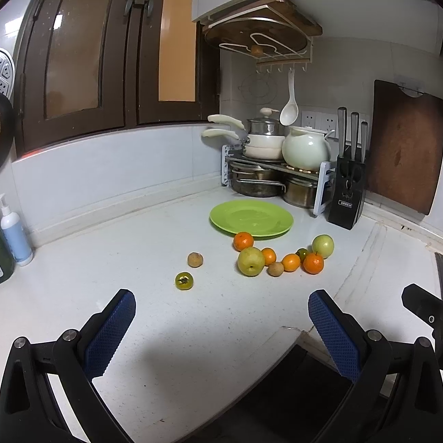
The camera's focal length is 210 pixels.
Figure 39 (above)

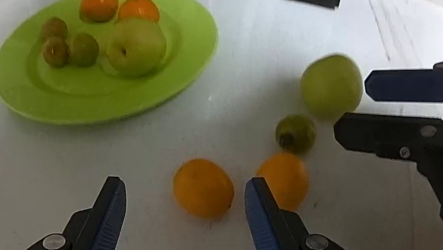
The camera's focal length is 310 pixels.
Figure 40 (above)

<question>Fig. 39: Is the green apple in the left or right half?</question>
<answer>right</answer>
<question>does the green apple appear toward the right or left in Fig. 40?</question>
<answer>left</answer>
